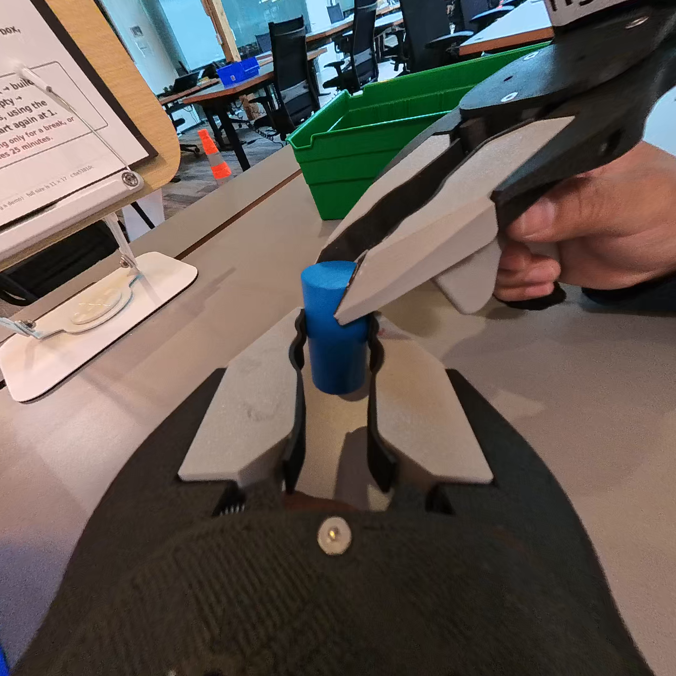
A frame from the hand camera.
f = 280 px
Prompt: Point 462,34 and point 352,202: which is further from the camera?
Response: Point 462,34.

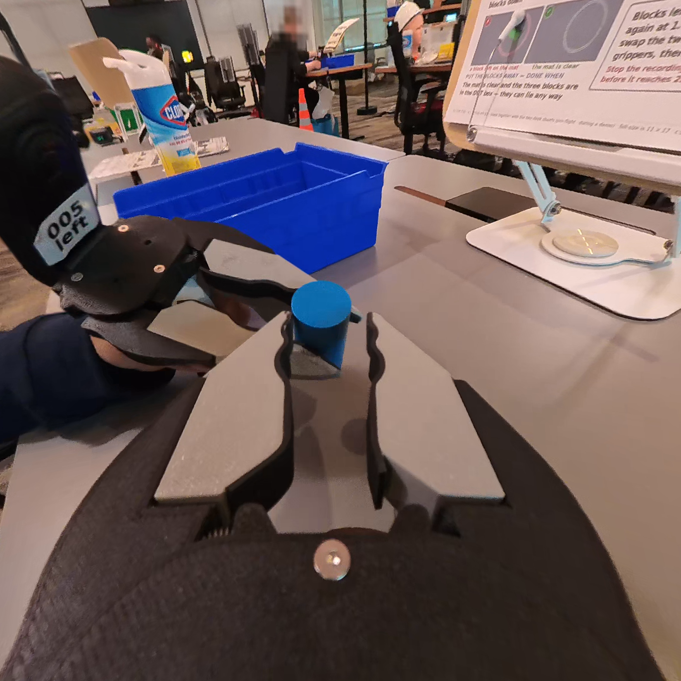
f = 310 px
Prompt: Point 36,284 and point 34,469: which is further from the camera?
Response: Point 36,284.

